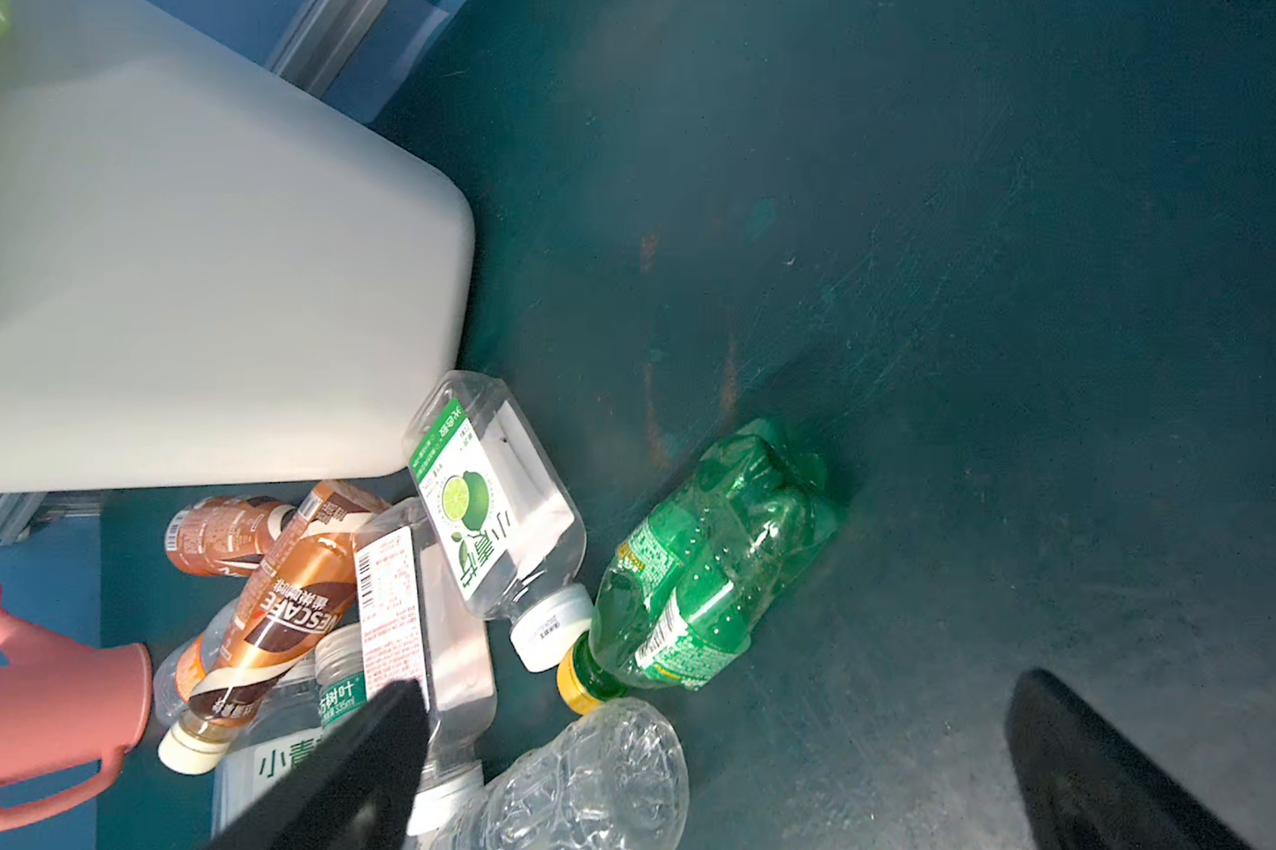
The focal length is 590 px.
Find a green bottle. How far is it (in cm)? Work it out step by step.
Position in the image: (703, 579)
Opposite edges: (631, 533), (753, 628)
Apparent size = √((753 - 631)² + (628 - 533)²) = 155 px
True size ≈ 6.6 cm
Depth = focal length × true size / apparent size = 590 × 6.6 / 155 = 25.1 cm
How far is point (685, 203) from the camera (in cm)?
32.2
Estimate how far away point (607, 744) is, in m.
0.242
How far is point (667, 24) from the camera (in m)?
0.349
